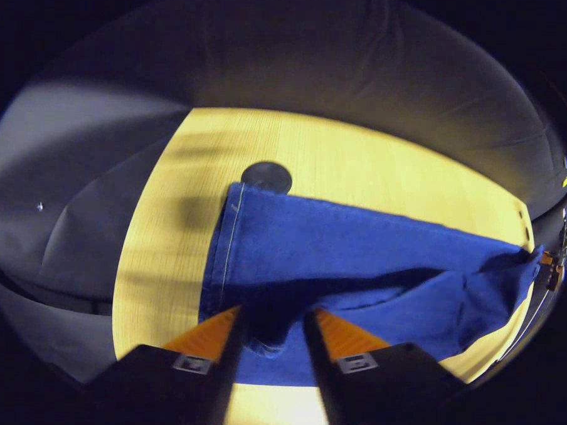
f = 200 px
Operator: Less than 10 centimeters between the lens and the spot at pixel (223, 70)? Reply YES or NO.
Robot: NO.
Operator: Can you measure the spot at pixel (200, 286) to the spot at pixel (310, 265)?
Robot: Approx. 10.9 centimeters.
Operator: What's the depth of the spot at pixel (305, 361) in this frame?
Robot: Approx. 13.6 centimeters.
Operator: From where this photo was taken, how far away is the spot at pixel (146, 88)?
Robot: Approx. 16.1 centimeters.
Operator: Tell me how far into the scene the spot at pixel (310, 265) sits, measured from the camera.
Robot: Approx. 18.3 centimeters.
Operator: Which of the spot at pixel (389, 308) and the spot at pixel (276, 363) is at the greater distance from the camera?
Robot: The spot at pixel (389, 308).
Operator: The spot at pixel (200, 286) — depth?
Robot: Approx. 16.8 centimeters.
